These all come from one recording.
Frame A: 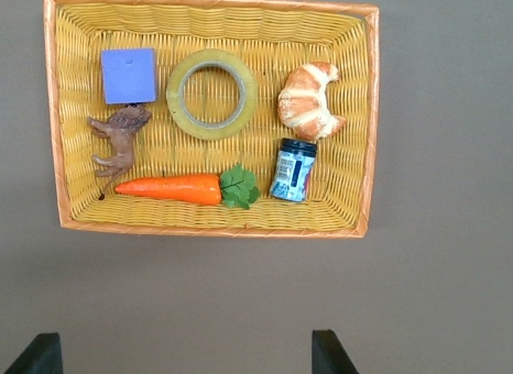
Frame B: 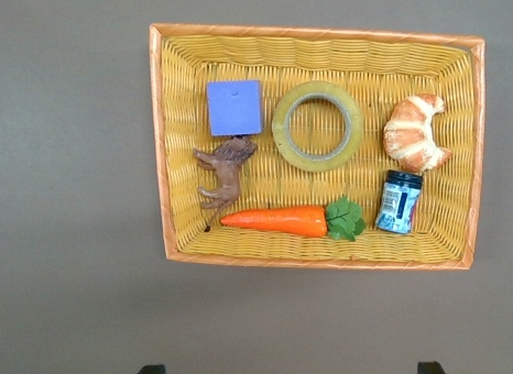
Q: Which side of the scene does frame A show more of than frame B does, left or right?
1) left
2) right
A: 2)
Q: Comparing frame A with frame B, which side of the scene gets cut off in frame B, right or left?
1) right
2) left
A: 1)
